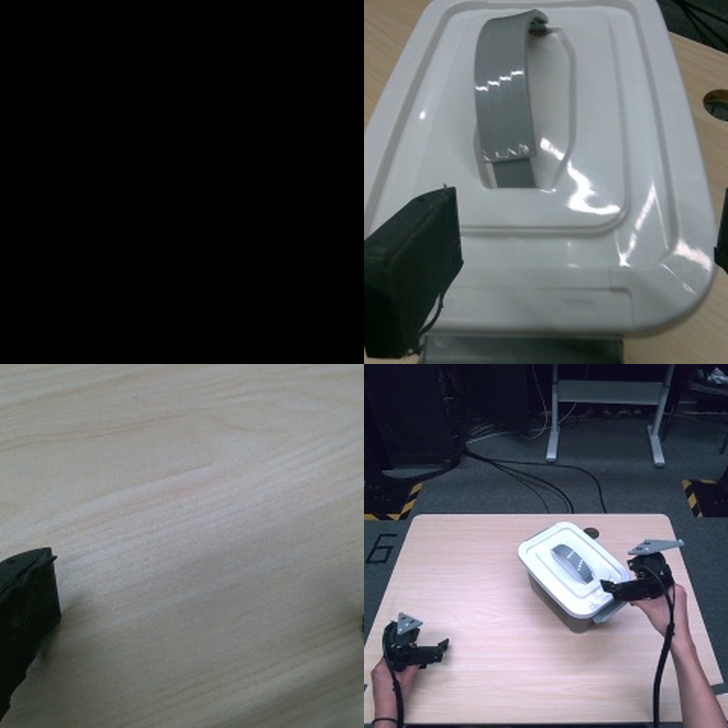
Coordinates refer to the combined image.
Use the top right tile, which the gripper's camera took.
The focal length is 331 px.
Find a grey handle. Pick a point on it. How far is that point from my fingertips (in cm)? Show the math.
Where the fingertips would meet: pixel (586, 200), depth ≈ 11.2 cm
Grey handle: pixel (508, 106), depth ≈ 15.9 cm
Ahead = object depth - fingertip depth = 15.9 - 11.2 = 4.7 cm
Right of the fingertips ≈ -3.4 cm
Down from the fingertips ≈ -4.2 cm
Total distance = sqrt(ahead^2 + right^2 + down^2) = sqrt(4.7^2 + (-3.4)^2 + (-4.2)^2) = 7.2 cm
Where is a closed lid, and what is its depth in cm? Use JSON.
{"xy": [543, 188], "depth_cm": 16.3}
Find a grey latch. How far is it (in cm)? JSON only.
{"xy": [521, 349], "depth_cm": 14.0}
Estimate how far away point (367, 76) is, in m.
0.41
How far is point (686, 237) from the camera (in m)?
0.14
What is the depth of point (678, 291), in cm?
12.8
